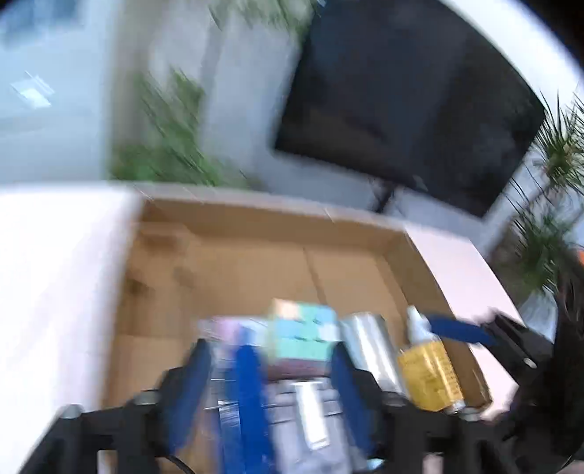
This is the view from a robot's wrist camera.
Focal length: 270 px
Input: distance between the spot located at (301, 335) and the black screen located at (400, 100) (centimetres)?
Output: 74.9 centimetres.
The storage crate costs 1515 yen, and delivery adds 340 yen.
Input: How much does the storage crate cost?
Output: The storage crate costs 1515 yen.
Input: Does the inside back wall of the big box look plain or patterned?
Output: Plain
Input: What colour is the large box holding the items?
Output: Brown
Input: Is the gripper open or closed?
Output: Open
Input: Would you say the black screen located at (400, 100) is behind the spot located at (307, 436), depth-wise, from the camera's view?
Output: Yes.
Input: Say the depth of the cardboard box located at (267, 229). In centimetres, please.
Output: 40.6 centimetres.
